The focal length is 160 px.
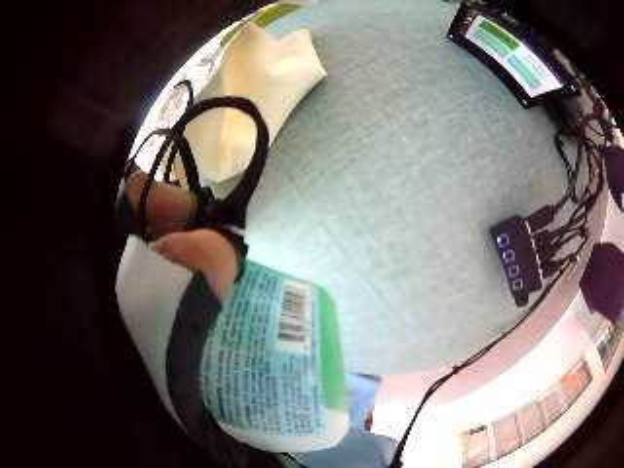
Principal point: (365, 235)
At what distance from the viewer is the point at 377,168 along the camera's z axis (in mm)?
134

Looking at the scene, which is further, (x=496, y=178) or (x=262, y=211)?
(x=262, y=211)

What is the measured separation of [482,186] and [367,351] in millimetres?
298

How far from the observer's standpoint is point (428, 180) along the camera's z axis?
12.9 centimetres

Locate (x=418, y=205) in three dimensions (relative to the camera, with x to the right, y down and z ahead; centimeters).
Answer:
(4.8, -2.7, 13.9)

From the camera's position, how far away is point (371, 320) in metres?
0.198

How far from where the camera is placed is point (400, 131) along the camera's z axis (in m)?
0.119

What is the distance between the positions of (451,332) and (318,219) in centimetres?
23.8

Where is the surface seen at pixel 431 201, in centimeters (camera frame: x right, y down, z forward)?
(6.0, -3.1, 13.5)

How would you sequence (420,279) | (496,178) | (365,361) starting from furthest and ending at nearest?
(365,361) → (420,279) → (496,178)

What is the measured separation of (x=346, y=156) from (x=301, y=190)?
0.190 ft

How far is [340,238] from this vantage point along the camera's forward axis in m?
0.164

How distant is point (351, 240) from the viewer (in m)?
0.163

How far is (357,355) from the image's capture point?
0.249 m

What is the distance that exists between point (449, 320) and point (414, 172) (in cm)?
19.1

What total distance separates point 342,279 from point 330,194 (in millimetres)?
98

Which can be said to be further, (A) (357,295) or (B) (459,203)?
(A) (357,295)

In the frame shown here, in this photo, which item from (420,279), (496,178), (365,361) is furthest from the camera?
(365,361)

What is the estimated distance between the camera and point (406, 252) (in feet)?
0.512

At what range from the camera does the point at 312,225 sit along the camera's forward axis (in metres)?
0.165

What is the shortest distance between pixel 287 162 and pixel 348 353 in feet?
1.072

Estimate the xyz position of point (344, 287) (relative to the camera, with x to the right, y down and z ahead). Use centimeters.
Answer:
(-2.6, 6.2, 18.6)
